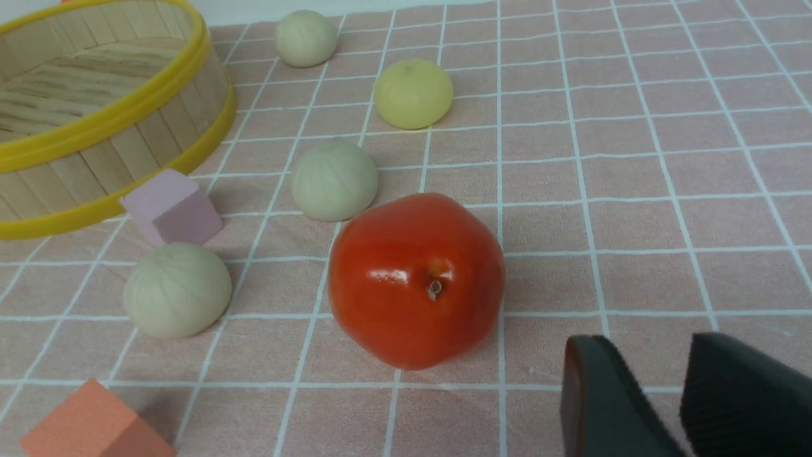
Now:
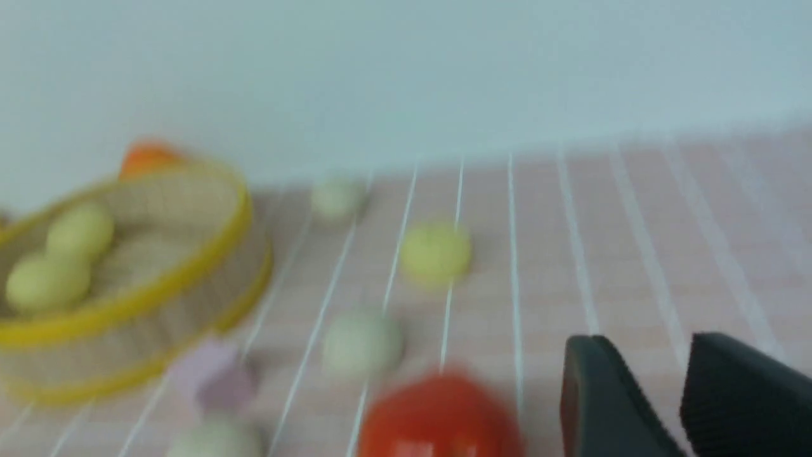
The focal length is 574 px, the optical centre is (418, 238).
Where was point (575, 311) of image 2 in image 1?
[562, 159]
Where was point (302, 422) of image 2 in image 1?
[273, 262]
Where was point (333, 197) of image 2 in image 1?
[302, 32]
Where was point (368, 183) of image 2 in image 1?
[340, 20]
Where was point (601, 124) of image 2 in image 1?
out of view
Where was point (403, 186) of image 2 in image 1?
[380, 25]
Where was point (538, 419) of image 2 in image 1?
[516, 261]
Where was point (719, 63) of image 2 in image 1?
out of view
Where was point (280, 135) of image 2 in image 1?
out of view
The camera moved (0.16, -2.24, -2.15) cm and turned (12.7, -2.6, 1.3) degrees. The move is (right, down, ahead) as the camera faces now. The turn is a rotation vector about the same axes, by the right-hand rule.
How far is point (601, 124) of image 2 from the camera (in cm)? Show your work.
In image 1: out of view, so can't triangulate
Depth by eye ~ 56.2 cm
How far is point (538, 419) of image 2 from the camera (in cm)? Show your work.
In image 1: (516, 261)
Lens distortion: small
Without the rotation = (516, 261) rotated by (-12.7, 2.6, -1.3) degrees = (549, 390)
Shift in y = 390 - 419 = -29 px
Pixels from centre = 390 - 238 = 152 px
Depth = (focal length * move down - pixels from centre * move ahead) / shift = (574 * (-2.24) - 152 * (-2.15)) / (-29) = (-1285.76 - (-326.8)) / (-29) = -958.96 / (-29) = 33.1 cm
